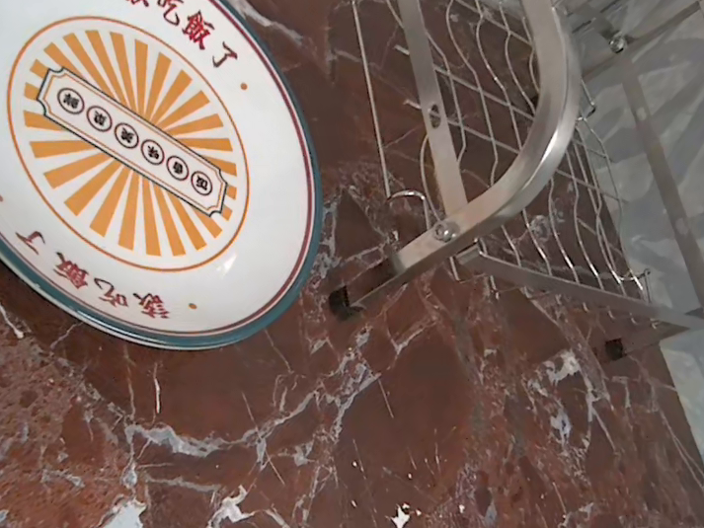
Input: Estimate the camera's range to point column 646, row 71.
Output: The depth of point column 646, row 71 is 75.1 cm.
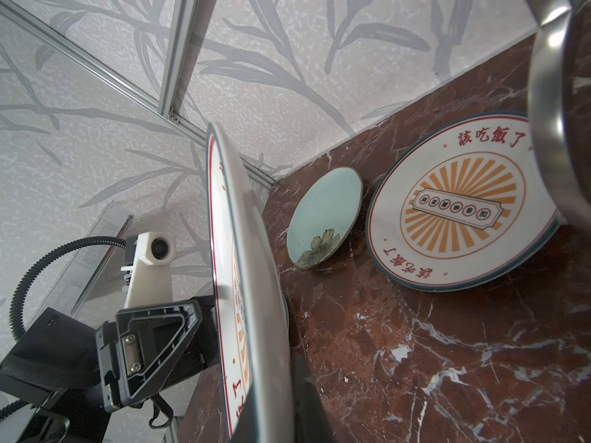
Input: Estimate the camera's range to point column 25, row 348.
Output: The depth of point column 25, row 348 is 20.2 cm.
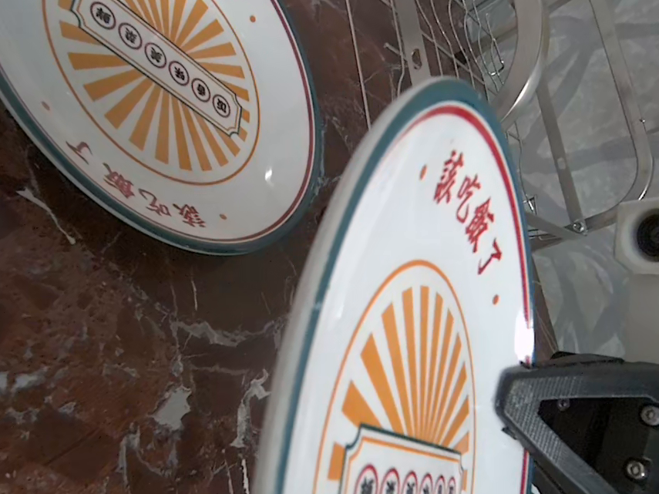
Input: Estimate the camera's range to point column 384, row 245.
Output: The depth of point column 384, row 245 is 12.5 cm.
